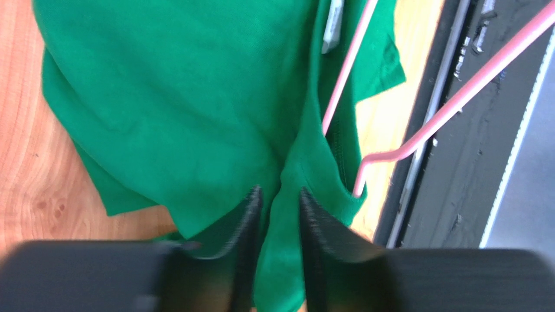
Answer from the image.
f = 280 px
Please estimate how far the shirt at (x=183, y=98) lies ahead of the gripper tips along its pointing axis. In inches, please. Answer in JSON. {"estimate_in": 2.4}
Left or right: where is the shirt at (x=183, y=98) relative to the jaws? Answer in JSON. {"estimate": "left"}
